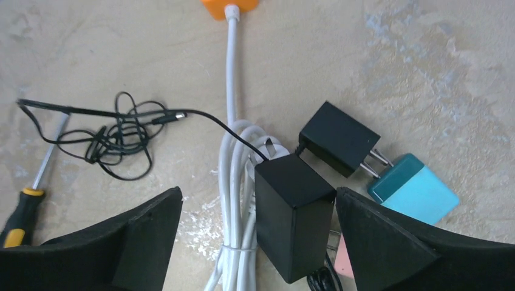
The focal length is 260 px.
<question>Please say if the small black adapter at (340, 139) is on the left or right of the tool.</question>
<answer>Right</answer>
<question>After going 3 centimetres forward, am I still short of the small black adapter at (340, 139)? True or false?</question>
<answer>True</answer>
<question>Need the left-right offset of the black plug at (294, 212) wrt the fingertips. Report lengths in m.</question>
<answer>0.018 metres right</answer>
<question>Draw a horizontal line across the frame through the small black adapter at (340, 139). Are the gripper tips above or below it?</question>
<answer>Below</answer>
